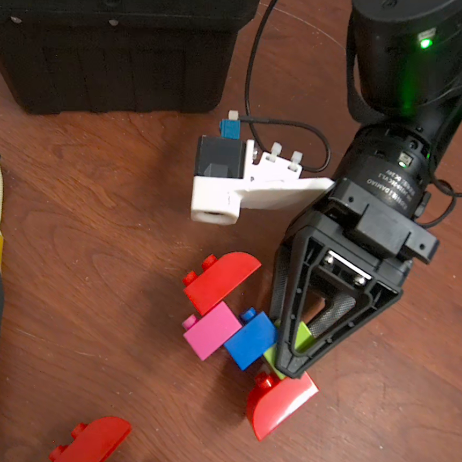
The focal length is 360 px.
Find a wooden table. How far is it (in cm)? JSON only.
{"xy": [97, 219], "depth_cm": 29.8}
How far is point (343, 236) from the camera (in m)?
0.213
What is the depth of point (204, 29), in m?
0.267
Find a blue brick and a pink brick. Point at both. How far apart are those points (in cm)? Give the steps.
Blue brick: at (251, 339), depth ~ 21.9 cm
Pink brick: at (210, 330), depth ~ 22.1 cm
Gap in the image plane ~ 2.6 cm
Depth gap = 22.1 - 21.9 = 0.2 cm
Distance = sqrt(gap in the image plane**2 + depth gap**2) = sqrt(2.6**2 + 0.2**2) = 2.6 cm
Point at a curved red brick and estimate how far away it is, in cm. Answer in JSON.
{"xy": [219, 280], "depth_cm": 22.6}
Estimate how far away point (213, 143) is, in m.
0.234
